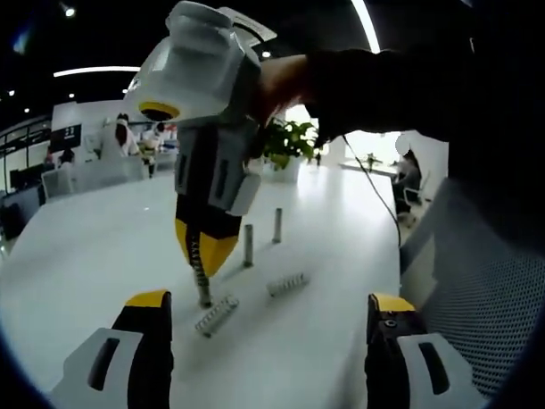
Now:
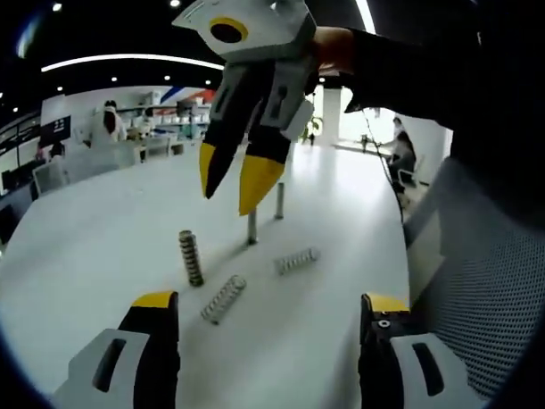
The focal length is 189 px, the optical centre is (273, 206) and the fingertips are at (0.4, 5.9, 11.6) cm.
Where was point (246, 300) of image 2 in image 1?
[239, 318]
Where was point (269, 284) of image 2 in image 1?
[262, 304]
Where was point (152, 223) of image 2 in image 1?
[157, 239]
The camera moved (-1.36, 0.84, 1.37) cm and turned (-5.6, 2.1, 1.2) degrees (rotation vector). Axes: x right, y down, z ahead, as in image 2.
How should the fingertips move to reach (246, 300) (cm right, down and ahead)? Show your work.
In image 1: (239, 318)
Lens distortion: too large to triangulate
Estimated depth: about 15.3 cm
Right of the camera: about -2.4 cm
Down from the camera: about 8.5 cm
Offset = (right, down, depth) - fingertips = (-2.4, 8.5, 15.3) - (0.4, 5.9, 11.6) = (-2.8, 2.6, 3.7) cm
Would closing now pinch that exact spot? no
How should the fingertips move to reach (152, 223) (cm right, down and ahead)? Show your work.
In image 1: (157, 239)
Lens distortion: too large to triangulate
Estimated depth: about 26.8 cm
Right of the camera: about -20.1 cm
Down from the camera: about 2.9 cm
Offset = (right, down, depth) - fingertips = (-20.1, 2.9, 26.8) - (0.4, 5.9, 11.6) = (-20.5, -3.0, 15.2) cm
Would closing now pinch that exact spot? no
